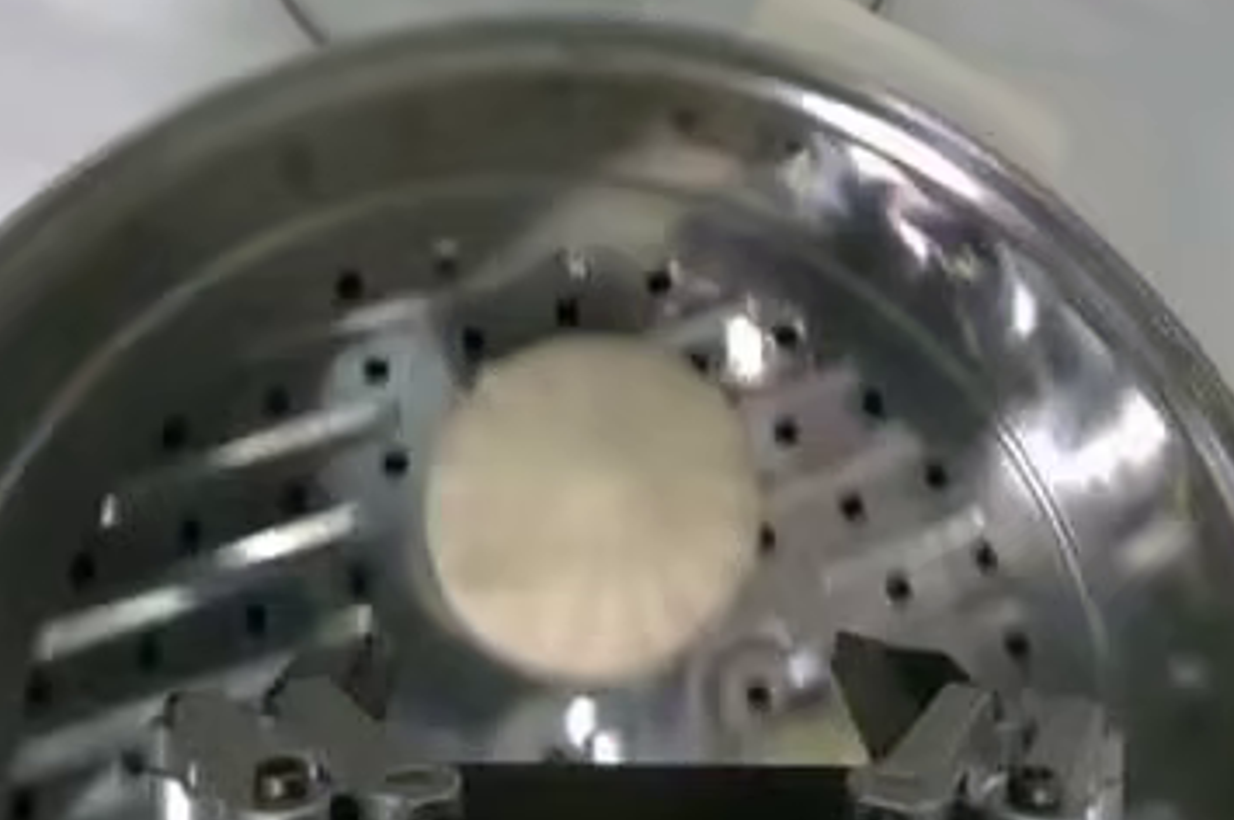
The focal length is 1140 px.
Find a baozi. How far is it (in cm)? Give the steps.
Position in the image: (589, 512)
Opposite edges: (567, 687), (601, 331)
Size in the image = sqrt((601 - 567)**2 + (687 - 331)**2) = 358 px
True size ~ 8.0 cm
Distance from the camera = focal length * true size / size in the image = 1140 * 8.0 / 358 = 25.5 cm
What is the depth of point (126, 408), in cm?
26.5
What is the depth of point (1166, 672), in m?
0.24
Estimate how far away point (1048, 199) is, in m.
0.23
